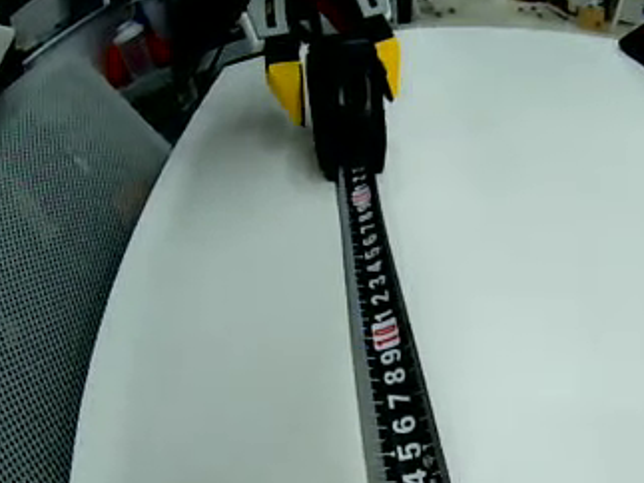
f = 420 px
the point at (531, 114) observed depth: 29.8 cm
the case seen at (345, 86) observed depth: 24.8 cm
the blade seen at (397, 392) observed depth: 14.3 cm
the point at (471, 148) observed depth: 26.9 cm
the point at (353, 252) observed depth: 20.7 cm
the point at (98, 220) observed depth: 29.8 cm
